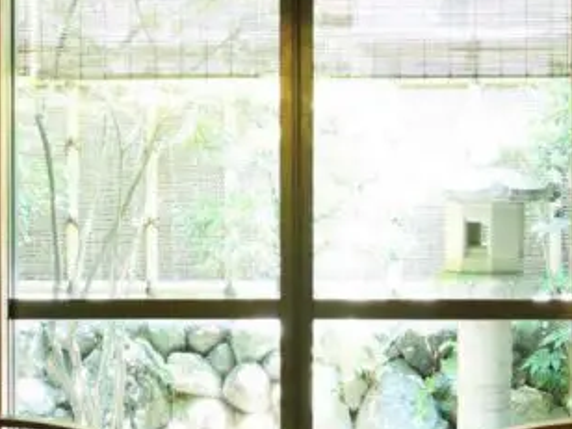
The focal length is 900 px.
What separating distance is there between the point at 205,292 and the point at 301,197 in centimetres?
55

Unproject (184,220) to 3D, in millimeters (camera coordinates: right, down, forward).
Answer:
(-408, 24, 3634)

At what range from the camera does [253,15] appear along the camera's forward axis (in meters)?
3.64

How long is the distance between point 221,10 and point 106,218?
0.96 meters

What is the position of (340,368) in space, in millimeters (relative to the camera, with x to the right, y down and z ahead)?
(226, 635, 3672)

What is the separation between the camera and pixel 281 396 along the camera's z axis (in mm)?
3580

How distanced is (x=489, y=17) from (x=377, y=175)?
774mm

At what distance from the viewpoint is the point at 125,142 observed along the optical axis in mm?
3645

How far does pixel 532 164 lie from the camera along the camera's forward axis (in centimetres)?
364

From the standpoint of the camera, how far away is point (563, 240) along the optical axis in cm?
362

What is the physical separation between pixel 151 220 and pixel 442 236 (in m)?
1.18

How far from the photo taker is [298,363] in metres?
3.57

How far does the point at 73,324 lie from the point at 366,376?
123cm

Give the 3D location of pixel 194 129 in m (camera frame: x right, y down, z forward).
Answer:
(-0.37, -0.34, 3.64)

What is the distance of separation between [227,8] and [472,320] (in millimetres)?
1602

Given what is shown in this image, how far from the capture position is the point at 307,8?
361cm

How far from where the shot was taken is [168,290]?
3625mm

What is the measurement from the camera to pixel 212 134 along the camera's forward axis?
365 cm
